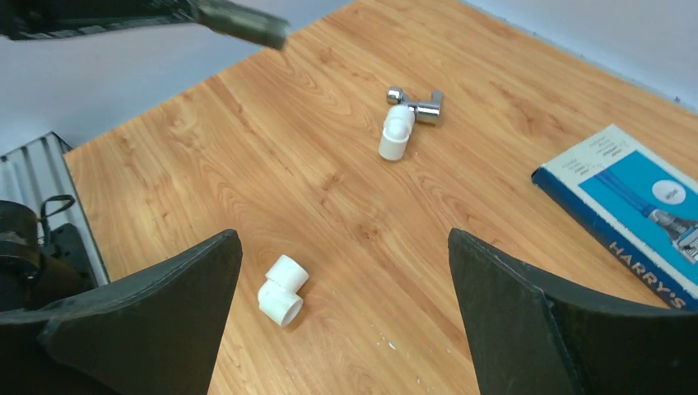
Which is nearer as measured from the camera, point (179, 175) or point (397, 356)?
point (397, 356)

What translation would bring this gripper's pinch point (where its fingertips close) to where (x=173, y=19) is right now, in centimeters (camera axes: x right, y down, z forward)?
(-8.7, -11.3, 3.9)

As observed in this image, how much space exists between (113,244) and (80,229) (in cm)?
6.0

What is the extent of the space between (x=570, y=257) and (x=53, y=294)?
537mm

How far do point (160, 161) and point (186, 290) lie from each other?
0.471 metres

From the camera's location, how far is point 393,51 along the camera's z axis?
59.0 cm

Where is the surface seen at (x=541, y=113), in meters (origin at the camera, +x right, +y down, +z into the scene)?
(0.269, -0.112, 0.482)

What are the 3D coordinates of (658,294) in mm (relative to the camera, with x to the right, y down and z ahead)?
(300, 95, 335)

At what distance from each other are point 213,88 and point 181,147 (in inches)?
5.10

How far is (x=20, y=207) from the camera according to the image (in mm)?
333

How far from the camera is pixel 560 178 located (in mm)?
387

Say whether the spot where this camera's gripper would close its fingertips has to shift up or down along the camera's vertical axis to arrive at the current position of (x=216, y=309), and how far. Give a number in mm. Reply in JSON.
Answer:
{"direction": "down", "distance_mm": 22}

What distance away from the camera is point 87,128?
59.6 cm

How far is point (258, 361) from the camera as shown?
0.348 m

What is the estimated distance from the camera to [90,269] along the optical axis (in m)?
0.419

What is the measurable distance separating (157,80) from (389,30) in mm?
418

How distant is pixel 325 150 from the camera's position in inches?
19.22

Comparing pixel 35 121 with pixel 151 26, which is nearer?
pixel 151 26

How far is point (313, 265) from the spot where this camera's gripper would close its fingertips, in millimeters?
257

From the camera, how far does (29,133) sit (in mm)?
551

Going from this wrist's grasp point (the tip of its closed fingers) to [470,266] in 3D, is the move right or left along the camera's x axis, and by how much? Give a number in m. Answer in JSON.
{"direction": "right", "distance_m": 0.049}

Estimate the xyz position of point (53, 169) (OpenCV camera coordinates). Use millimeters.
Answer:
(-438, -38, 523)

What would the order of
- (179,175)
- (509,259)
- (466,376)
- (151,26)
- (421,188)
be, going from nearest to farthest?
(509,259)
(151,26)
(466,376)
(421,188)
(179,175)

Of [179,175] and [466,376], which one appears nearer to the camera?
[466,376]

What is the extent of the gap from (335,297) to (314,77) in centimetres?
36.2

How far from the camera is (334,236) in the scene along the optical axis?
0.415 metres

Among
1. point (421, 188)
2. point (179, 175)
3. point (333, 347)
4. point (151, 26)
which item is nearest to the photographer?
point (151, 26)
